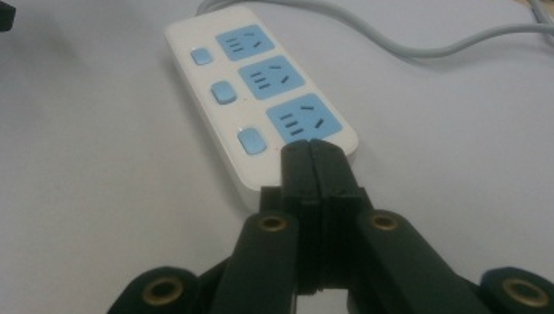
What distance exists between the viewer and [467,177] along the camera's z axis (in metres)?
0.208

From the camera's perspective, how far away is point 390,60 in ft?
0.894

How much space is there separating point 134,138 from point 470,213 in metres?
0.214

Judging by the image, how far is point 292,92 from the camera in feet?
0.686

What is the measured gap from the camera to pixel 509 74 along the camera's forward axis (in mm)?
263

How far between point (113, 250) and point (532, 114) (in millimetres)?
287

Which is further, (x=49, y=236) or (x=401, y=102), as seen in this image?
(x=401, y=102)

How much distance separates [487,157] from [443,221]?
6.0 cm

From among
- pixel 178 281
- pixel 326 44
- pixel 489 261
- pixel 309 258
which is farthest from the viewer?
pixel 326 44

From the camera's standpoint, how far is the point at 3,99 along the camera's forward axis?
9.79 inches

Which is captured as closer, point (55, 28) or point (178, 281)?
point (178, 281)

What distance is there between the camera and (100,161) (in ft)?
0.711

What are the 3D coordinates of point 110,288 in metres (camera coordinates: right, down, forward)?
(-0.084, 0.066, 0.173)

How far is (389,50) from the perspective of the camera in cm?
27.9

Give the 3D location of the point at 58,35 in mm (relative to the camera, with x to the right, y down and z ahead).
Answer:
(-192, -107, 294)

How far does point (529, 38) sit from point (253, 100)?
0.258m

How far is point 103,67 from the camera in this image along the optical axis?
26.9 cm

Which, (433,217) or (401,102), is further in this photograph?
(401,102)

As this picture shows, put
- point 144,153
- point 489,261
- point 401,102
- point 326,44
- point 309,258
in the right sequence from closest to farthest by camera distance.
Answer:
1. point 309,258
2. point 489,261
3. point 144,153
4. point 401,102
5. point 326,44

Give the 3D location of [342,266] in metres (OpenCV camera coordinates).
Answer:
(0.016, 0.026, 0.081)

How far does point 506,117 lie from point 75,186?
289mm

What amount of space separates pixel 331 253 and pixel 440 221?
13.7cm

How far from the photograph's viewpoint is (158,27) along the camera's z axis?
11.80 inches
